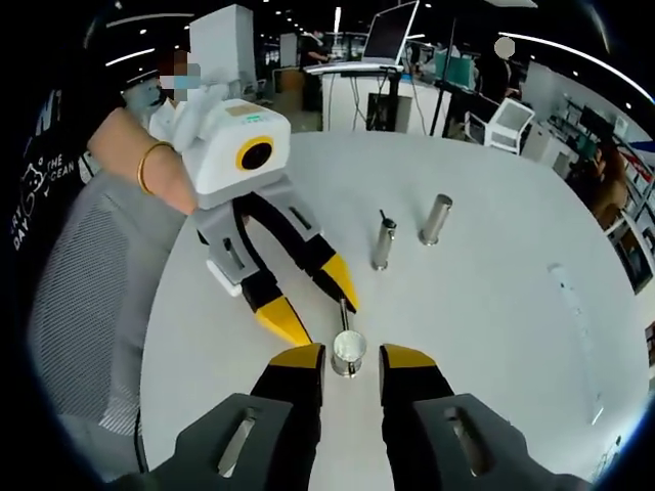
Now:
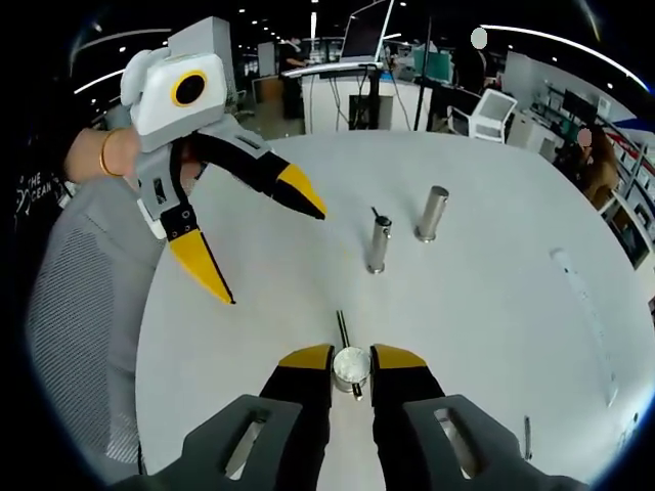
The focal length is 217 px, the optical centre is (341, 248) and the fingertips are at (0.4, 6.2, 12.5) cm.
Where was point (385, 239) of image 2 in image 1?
[389, 240]
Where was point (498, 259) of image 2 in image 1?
[496, 268]
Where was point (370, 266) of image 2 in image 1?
[374, 263]
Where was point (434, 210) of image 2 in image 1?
[438, 216]
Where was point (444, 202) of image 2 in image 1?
[448, 210]
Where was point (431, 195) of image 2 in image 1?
[436, 203]
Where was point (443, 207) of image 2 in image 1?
[446, 214]
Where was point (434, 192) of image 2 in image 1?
[439, 200]
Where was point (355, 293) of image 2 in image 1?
[358, 286]
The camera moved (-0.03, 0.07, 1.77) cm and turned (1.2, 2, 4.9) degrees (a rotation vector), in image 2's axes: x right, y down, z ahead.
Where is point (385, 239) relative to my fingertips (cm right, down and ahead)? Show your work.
Same point in image 1: (389, 240)
Lens distortion: small
Corrected for the turn = (389, 240) rotated by (-1.2, -2, -4.9) degrees = (380, 241)
Disparity in x = 380 − 385 = -5 px, too small to triangulate
Estimated depth ≈ 17.2 cm
Right of the camera = (x − centre x) × depth / focal length = (385 − 341) × 17.2 / 217 = 3.5 cm
Down from the camera = (y − centre y) × depth / focal length = (239 − 248) × 17.2 / 217 = -0.7 cm
From the fingertips = (right, down, depth) − fingertips = (3.5, -0.7, 17.2) − (0.4, 6.2, 12.5) = (3.1, -6.9, 4.7) cm
Between the fingers? no
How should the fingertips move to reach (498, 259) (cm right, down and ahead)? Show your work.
Same point in image 1: (496, 268)
Lens distortion: large, but it mostly cancels out here
Corrected for the turn = (496, 268) rotated by (-1.2, -2, -4.9) degrees = (486, 259)
Disparity in x = 486 − 498 = -12 px
Pixels from centre = 486 − 341 = 145 px
Depth = (focal length × move right − pixels from centre × move ahead) / disparity = (217 × (-0.03) − 145 × 1.77) / (-12) = (-6.51 − 256.65) / (-12) = -263.16 / (-12) = 21.9 cm
Right of the camera ≈ 19.7 cm
Down from the camera ≈ 1.3 cm
From the fingertips = (right, down, depth) − fingertips = (19.7, 1.3, 21.9) − (0.4, 6.2, 12.5) = (19.3, -4.9, 9.4) cm
Between the fingers? no
